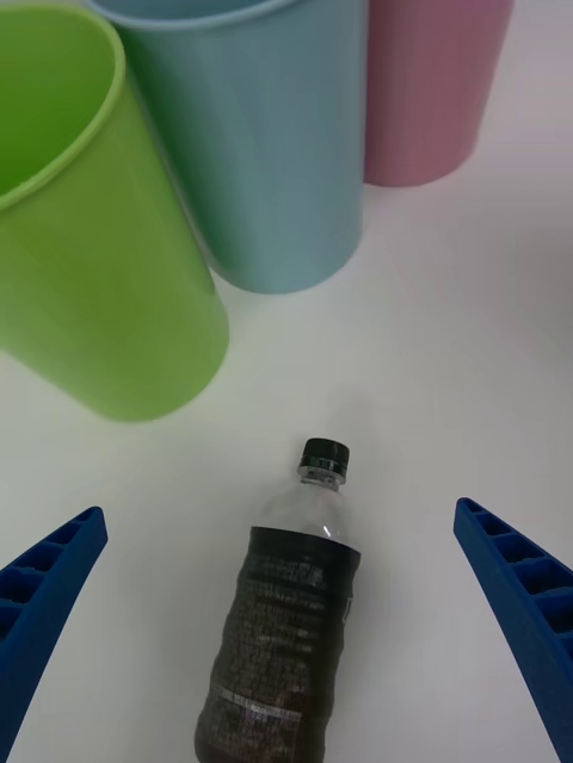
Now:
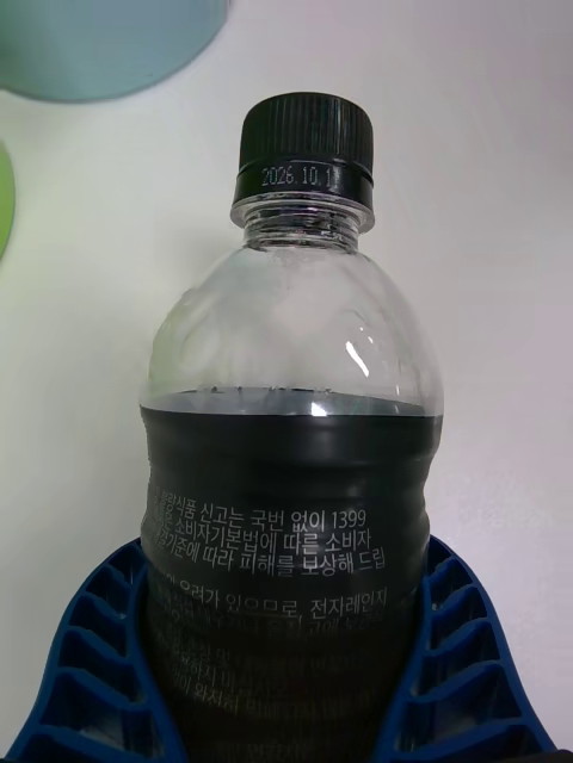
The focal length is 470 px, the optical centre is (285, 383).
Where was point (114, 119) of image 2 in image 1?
[284, 304]
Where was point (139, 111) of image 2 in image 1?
[297, 300]
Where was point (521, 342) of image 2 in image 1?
[499, 456]
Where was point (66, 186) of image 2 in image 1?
[254, 337]
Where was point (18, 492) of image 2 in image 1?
[208, 494]
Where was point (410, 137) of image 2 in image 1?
[449, 329]
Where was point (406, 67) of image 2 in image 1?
[453, 288]
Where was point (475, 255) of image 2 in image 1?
[479, 402]
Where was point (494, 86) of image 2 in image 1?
[505, 304]
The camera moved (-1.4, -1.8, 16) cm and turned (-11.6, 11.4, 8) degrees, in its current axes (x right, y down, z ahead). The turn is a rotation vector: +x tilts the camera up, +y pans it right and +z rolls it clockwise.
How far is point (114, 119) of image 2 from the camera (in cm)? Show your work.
In image 1: (284, 304)
Lens distortion: small
Without the rotation = (284, 304) rotated by (11.6, -11.4, -8) degrees = (167, 206)
Shift in y = 206 - 119 = 87 px
Pixels from centre = 206 - 383 = -177 px
Depth = (focal length × move down - pixels from centre × move ahead) / shift = (470 × (-1.8) - (-177) × 16) / 87 = (-846 - (-2832)) / 87 = 1986 / 87 = 22.8 cm
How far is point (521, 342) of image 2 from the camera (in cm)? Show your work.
In image 1: (499, 456)
Lens distortion: small
Without the rotation = (499, 456) rotated by (11.6, -11.4, -8) degrees = (394, 337)
Shift in x = 394 - 521 = -127 px
Pixels from centre = 394 - 285 = 109 px
Depth = (focal length × move right - pixels from centre × move ahead) / shift = (470 × (-1.4) - 109 × 16) / (-127) = (-658 - 1744) / (-127) = -2402 / (-127) = 18.9 cm
